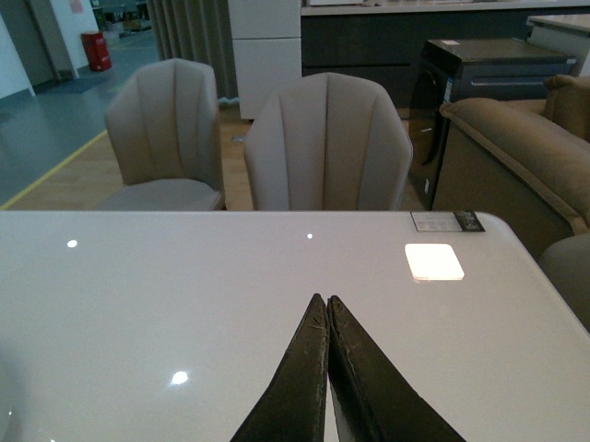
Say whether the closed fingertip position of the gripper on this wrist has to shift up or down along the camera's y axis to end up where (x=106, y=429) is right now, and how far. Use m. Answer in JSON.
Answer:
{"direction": "down", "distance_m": 0.216}

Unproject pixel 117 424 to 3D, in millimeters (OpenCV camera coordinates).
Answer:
(-210, 236, 429)

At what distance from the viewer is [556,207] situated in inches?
39.74

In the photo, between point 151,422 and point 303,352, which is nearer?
point 303,352

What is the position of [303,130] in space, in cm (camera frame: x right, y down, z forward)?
(2.3, -26.3, 101.2)

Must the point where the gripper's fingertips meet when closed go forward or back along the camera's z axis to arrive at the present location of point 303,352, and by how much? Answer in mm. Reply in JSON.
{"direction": "back", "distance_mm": 24}

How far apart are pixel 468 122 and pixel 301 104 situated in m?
0.898

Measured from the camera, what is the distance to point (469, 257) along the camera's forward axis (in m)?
0.684

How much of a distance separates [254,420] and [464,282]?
64.7 centimetres

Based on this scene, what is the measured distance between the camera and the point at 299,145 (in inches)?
40.18

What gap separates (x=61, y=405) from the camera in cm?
44.9

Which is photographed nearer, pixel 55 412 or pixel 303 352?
pixel 303 352

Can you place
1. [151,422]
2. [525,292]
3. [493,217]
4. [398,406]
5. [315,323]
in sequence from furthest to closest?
1. [493,217]
2. [525,292]
3. [151,422]
4. [315,323]
5. [398,406]

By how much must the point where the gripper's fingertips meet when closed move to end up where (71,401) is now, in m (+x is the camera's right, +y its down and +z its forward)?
(-0.287, 0.197, 0.353)

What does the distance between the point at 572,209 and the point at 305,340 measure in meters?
1.151

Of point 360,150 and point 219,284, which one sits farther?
point 360,150

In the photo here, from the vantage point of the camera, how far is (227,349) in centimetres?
51.6

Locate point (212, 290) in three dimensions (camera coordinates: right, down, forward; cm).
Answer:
(-14.1, 11.1, 62.4)

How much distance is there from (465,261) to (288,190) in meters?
0.531

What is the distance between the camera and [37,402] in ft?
1.483

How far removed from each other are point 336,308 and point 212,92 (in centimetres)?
128.4

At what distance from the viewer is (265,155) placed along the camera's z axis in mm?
998

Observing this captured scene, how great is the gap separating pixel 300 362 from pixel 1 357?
2.037 ft

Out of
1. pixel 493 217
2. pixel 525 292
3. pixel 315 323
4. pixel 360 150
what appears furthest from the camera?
pixel 360 150

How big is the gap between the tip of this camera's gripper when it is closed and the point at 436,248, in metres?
0.666

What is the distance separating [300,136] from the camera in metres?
1.015

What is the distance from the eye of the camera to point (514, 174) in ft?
3.974
